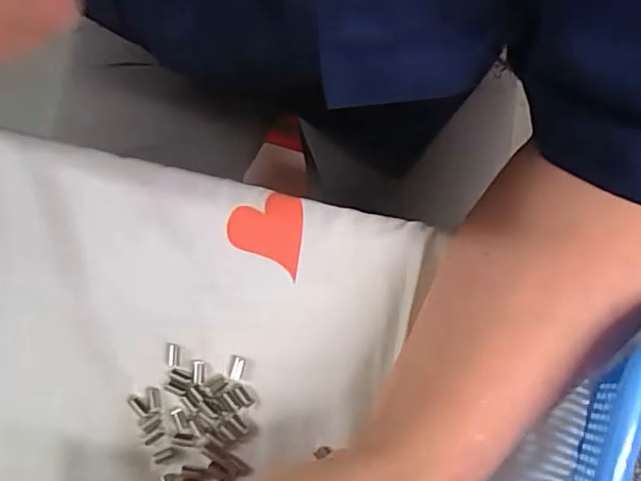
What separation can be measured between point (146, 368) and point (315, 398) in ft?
0.291

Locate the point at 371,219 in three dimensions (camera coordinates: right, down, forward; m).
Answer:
(0.028, -0.012, 0.303)

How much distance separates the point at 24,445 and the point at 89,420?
0.037 meters

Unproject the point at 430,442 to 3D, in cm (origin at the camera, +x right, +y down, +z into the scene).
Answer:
(4.3, 7.9, 21.5)

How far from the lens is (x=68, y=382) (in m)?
0.284

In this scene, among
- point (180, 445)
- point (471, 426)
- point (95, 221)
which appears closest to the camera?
point (471, 426)

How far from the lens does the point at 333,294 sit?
0.963ft

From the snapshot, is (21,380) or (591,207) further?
(21,380)

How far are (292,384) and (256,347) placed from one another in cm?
2.6

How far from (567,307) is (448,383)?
0.185 feet

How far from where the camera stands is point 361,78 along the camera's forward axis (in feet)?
0.840

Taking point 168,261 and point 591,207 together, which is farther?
point 168,261

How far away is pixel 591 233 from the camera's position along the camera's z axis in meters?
0.227

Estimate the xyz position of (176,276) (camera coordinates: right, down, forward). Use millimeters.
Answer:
(-78, 19, 297)

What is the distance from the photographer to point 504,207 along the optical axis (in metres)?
0.256

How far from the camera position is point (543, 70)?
23.5 centimetres

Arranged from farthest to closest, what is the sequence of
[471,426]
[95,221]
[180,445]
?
[95,221] > [180,445] > [471,426]

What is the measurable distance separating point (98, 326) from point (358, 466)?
0.513ft

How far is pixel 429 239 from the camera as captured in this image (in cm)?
29.7

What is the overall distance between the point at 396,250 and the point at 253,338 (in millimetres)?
89

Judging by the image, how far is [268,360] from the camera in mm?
285

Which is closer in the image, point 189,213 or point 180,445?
point 180,445

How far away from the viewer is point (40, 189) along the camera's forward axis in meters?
0.309
